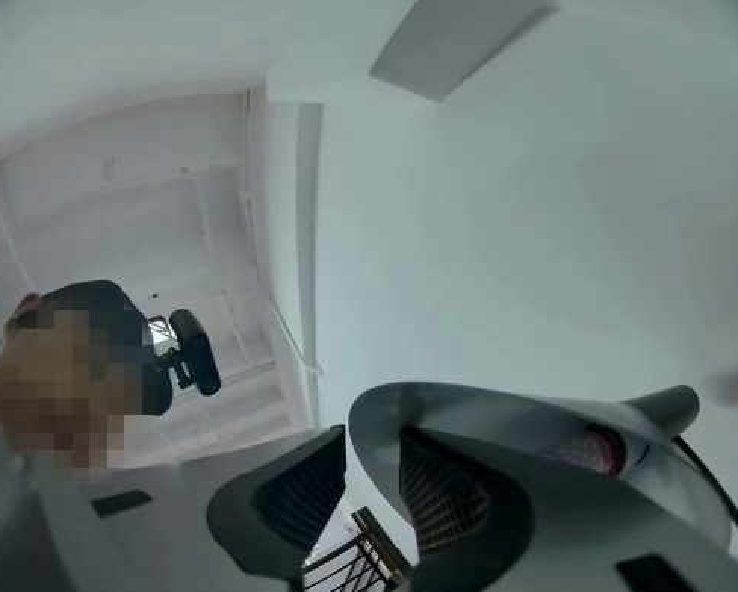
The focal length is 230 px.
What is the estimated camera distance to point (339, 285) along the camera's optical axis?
29.04 inches

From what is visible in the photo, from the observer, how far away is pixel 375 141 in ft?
1.42

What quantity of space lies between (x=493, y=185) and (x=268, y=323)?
216.7 centimetres

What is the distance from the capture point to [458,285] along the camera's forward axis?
0.36m

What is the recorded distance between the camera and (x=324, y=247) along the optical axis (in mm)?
765

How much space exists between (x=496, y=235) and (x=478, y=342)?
172 mm

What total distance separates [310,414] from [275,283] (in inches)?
40.60

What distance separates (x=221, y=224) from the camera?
4.818 ft

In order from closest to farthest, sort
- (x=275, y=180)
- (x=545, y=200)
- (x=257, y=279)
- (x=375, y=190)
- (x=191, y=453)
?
(x=545, y=200)
(x=375, y=190)
(x=275, y=180)
(x=257, y=279)
(x=191, y=453)

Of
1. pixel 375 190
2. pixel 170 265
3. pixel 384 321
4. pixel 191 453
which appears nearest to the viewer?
pixel 375 190

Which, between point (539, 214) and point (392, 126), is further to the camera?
point (392, 126)

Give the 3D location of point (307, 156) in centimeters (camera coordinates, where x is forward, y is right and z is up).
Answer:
(64.7, -19.0, 43.4)

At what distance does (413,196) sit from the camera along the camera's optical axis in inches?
15.44

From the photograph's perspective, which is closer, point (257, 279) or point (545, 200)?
point (545, 200)

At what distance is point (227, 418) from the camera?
9.483ft

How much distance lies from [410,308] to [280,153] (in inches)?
29.71

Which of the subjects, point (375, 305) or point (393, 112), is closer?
point (393, 112)

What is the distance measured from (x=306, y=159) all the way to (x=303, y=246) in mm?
299

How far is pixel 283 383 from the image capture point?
2636 mm

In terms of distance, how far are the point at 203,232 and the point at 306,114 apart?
130.9 cm

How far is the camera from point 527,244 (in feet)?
0.83

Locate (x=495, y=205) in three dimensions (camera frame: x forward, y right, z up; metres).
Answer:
(0.275, 0.168, 0.124)

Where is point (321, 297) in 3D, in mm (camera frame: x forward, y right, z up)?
(903, -190, -5)
